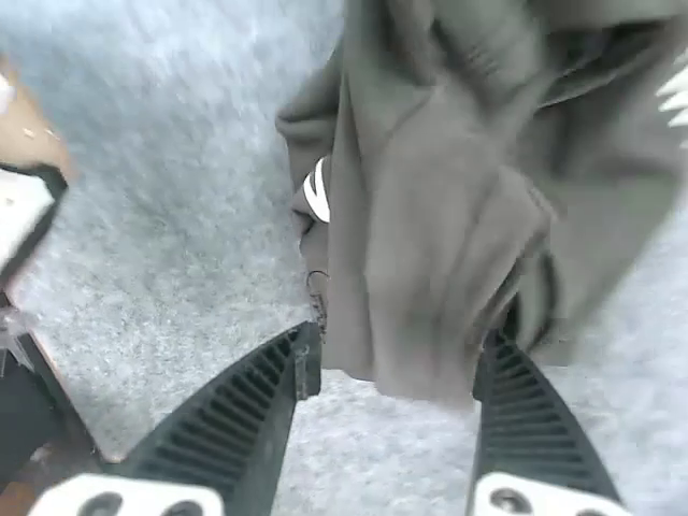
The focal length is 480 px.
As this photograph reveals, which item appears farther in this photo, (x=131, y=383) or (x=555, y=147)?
(x=131, y=383)

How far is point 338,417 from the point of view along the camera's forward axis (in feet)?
0.804

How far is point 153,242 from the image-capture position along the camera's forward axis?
20.6 cm

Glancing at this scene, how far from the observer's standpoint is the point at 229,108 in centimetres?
18.4

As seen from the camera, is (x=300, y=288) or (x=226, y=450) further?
(x=300, y=288)

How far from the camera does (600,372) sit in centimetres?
23.9

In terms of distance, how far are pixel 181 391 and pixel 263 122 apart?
0.449 feet

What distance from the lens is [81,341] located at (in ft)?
0.734

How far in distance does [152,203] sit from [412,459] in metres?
0.181

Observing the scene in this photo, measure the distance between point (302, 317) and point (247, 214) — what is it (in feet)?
0.177

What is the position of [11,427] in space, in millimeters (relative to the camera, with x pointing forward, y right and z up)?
(216, -154, -76)

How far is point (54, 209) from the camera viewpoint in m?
0.198

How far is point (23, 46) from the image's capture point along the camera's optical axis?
17.1 centimetres

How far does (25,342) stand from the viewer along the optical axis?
0.727 feet

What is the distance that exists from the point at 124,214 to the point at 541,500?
186 mm

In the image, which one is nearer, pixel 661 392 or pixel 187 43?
pixel 187 43

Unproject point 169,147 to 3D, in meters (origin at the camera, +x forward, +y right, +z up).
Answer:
(0.190, -0.072, 0.043)
